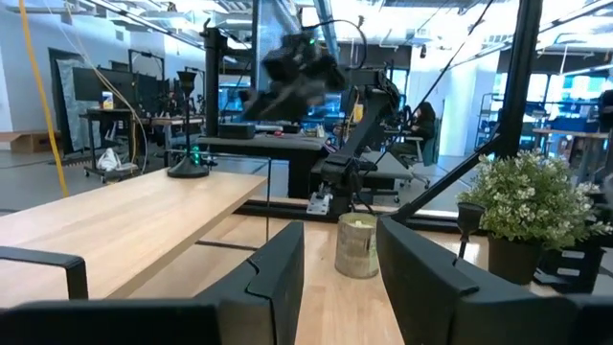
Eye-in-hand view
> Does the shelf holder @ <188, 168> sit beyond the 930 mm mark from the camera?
No
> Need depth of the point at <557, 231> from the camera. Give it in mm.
430 mm from the camera.
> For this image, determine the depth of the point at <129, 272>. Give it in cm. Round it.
I'd estimate 22 cm.
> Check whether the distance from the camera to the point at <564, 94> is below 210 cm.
No
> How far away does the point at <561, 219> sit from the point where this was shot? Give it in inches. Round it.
About 17 in from the camera.
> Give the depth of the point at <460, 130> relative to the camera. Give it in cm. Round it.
That's 477 cm.
